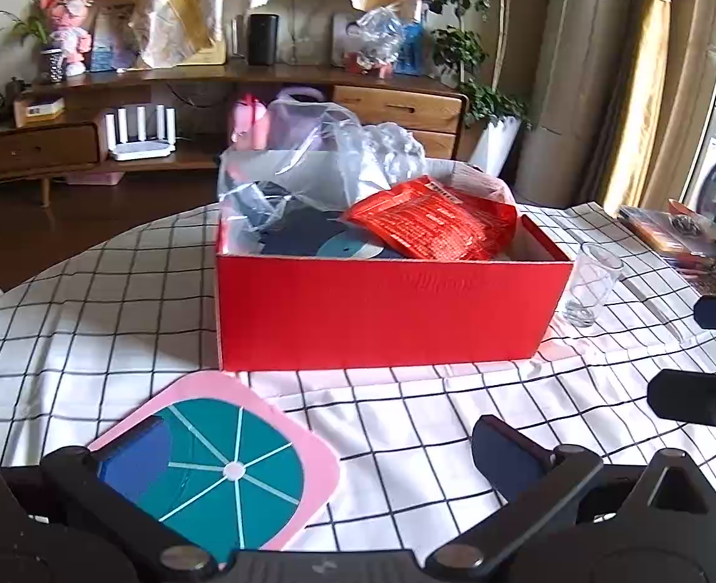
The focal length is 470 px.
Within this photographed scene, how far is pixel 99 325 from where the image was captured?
367 millimetres

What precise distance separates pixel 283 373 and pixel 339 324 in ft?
0.205

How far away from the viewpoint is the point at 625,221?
2.303 feet

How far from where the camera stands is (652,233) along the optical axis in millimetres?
651

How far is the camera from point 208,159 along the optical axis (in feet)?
5.259

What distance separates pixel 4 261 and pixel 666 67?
2.557m

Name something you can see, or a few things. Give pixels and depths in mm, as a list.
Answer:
- red box (389,310): 339 mm
- red snack packet (436,225): 402 mm
- teal disc (227,473): 278 mm

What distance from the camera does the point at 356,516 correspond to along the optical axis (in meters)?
0.267

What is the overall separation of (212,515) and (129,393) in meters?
0.121

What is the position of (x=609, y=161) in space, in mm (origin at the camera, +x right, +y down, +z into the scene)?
(1024, -528, 1654)

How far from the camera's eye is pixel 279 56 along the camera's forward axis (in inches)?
68.11

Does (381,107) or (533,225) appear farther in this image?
(381,107)

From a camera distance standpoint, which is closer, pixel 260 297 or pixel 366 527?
pixel 366 527

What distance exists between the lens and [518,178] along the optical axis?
203.7cm

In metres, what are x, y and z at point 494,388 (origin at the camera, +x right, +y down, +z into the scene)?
(0.116, 0.081, 0.378)

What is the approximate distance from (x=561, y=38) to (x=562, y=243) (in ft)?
4.804

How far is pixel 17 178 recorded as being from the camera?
1.377m

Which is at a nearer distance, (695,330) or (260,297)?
(260,297)
